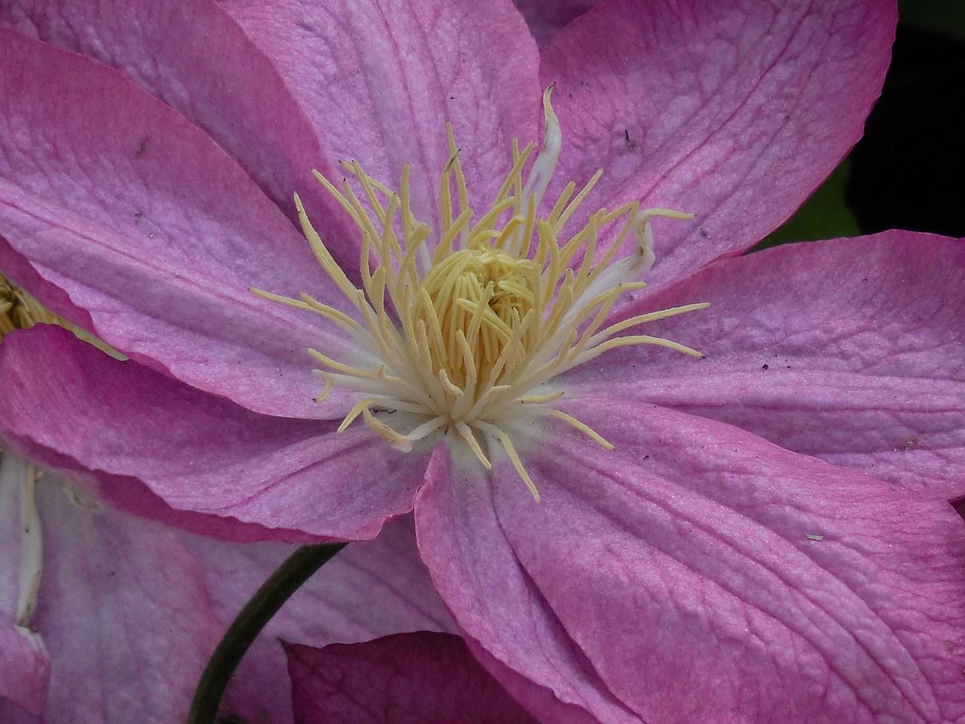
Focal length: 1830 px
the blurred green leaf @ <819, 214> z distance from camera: 229 mm
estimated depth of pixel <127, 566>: 181 mm
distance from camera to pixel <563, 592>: 166 mm
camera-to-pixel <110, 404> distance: 162 mm
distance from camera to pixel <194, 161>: 175 mm
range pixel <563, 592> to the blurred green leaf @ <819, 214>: 82 mm
